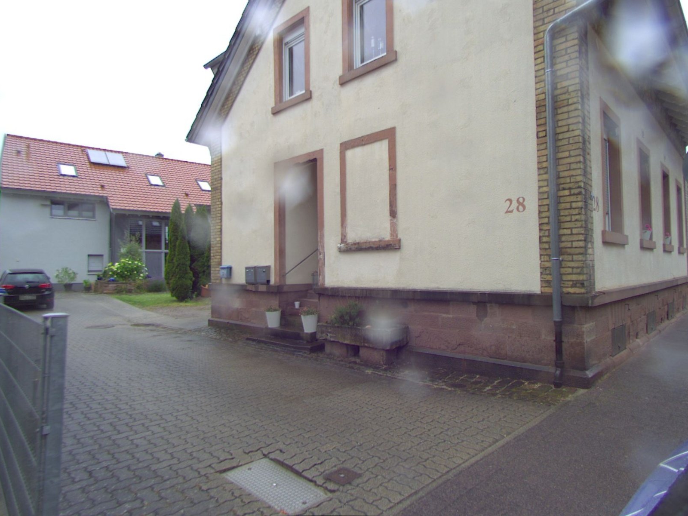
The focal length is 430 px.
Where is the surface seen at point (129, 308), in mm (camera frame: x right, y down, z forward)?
(-8349, 1897, 16363)

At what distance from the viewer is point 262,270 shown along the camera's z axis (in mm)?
9988

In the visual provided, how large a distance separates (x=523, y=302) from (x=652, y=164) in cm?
576

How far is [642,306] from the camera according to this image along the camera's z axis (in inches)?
303

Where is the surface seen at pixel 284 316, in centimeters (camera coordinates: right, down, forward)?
(-134, 125, 953)

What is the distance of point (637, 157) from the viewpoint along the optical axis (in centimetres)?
808

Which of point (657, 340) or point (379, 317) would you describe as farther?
point (657, 340)

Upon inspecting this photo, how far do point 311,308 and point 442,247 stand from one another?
303 cm

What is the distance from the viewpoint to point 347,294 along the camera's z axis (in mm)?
8117

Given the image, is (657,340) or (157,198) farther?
(157,198)

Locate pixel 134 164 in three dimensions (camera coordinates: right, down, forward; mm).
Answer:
(-15511, -6640, 31098)

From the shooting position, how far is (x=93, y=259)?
26420 mm

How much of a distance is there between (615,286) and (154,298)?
18325 mm

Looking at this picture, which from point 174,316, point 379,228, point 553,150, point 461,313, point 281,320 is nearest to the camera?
point 553,150

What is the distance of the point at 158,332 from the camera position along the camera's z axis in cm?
1074

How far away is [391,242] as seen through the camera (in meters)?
7.41

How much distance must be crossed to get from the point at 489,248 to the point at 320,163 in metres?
3.96

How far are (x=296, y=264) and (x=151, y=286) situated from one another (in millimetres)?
16065

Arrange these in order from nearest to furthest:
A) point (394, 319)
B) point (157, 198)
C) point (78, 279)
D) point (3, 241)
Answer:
point (394, 319)
point (3, 241)
point (78, 279)
point (157, 198)

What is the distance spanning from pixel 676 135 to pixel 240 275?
40.2 ft

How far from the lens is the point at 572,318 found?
5483 mm

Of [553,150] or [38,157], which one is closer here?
[553,150]

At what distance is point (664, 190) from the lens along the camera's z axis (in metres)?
10.3
